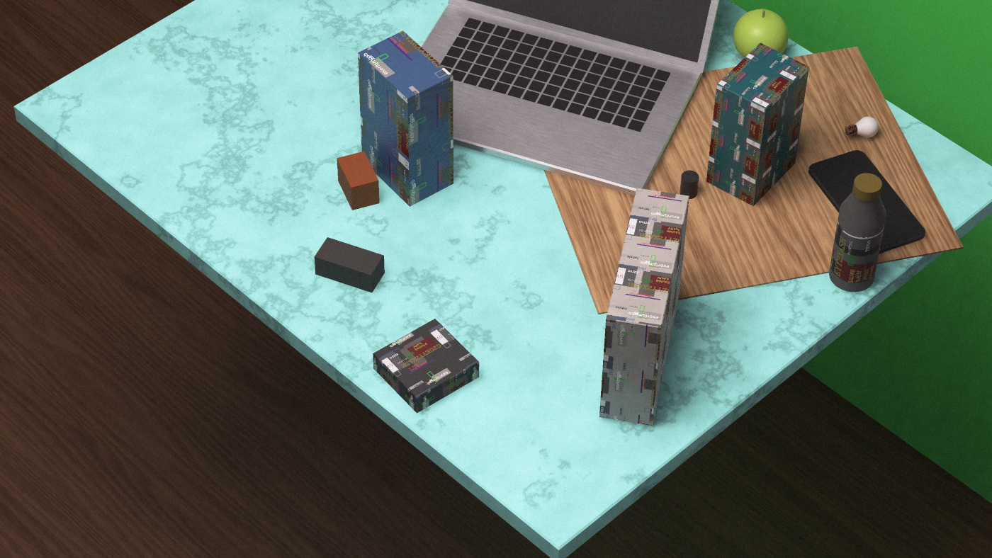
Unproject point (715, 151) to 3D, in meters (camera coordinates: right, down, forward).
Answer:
(0.251, -0.146, 2.742)

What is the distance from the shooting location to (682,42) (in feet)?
9.489

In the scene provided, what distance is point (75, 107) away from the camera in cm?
286.1

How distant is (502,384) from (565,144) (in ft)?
1.194

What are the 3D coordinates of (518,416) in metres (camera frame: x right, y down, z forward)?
(0.024, 0.146, 2.545)

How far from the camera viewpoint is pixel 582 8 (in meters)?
2.921

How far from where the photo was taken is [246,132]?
9.302ft

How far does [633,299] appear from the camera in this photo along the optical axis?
2445 mm

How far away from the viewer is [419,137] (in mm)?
2687

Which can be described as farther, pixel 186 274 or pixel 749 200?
pixel 186 274

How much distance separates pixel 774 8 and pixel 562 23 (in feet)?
1.665

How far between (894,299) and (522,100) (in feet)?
2.834

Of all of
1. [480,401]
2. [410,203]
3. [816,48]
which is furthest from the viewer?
[816,48]

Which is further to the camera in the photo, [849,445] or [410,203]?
[849,445]

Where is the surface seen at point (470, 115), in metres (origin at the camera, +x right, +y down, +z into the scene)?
(-0.031, -0.194, 2.839)

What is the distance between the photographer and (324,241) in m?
2.675

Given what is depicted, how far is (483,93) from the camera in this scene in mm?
2865

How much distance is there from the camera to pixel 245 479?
358.2cm

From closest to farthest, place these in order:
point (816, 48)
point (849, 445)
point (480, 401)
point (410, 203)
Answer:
point (480, 401) → point (410, 203) → point (816, 48) → point (849, 445)

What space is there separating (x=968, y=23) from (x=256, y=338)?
1.281 metres

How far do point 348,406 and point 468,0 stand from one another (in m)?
0.916

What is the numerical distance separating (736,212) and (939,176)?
0.822 feet

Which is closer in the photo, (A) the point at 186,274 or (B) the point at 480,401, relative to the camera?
(B) the point at 480,401
